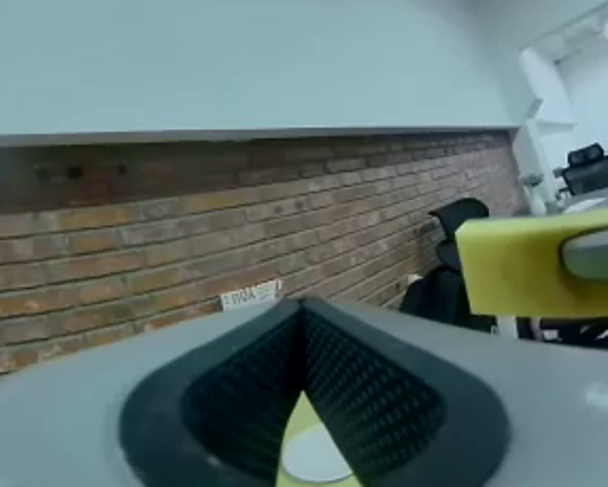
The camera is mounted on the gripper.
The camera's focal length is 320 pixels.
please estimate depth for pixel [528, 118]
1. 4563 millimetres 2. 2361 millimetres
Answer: 2
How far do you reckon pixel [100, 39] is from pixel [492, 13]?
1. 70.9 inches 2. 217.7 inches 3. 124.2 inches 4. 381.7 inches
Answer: 3
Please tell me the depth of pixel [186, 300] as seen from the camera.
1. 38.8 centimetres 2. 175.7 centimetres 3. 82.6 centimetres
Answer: 3
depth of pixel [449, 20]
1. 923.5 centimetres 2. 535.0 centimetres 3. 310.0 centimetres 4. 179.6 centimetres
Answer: 4
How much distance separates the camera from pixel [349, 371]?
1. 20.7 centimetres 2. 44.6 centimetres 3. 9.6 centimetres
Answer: 3
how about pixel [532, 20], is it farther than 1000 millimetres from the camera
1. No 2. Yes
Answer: 2
